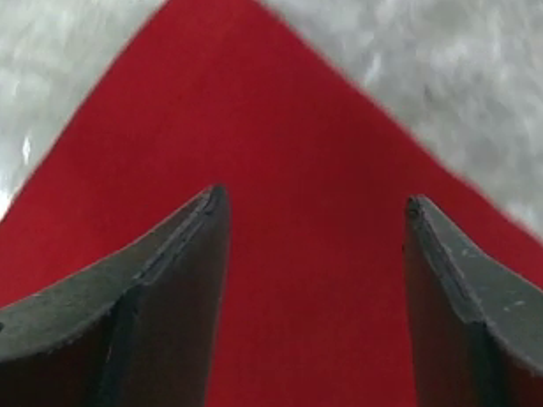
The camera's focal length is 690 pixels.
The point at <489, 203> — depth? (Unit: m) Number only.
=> 0.255
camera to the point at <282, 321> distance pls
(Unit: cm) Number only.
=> 25.6
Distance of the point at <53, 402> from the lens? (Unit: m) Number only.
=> 0.066
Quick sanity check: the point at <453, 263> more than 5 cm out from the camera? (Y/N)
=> Y
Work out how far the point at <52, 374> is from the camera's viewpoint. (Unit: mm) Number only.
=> 66
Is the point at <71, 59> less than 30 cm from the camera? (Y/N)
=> Y
